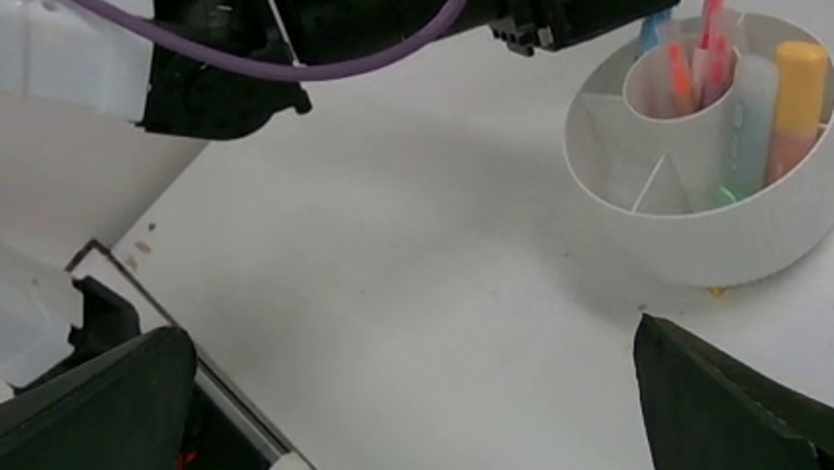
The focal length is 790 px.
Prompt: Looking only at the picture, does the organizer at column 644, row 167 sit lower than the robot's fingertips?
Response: No.

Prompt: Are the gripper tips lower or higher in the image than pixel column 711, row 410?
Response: Higher.

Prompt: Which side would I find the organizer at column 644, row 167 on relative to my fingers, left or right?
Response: Right.

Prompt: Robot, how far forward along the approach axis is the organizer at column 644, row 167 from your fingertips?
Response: 22.9 cm.

